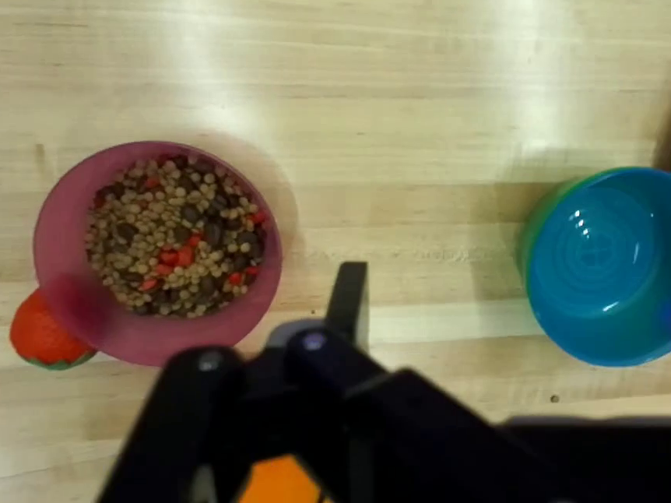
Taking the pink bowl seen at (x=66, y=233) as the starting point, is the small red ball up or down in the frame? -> down
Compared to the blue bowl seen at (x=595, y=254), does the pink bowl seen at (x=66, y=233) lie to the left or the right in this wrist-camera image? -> left
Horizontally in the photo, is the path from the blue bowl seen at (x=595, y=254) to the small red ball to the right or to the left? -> left
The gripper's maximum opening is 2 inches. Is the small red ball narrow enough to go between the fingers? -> Yes.
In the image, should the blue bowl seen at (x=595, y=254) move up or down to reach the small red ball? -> down
